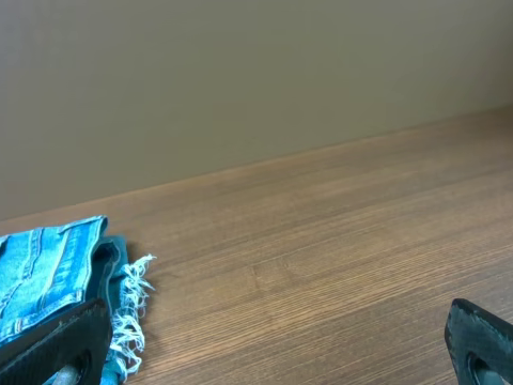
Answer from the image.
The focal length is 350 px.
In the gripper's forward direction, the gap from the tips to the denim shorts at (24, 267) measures 21 centimetres.
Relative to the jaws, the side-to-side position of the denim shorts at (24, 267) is 26 centimetres to the left.
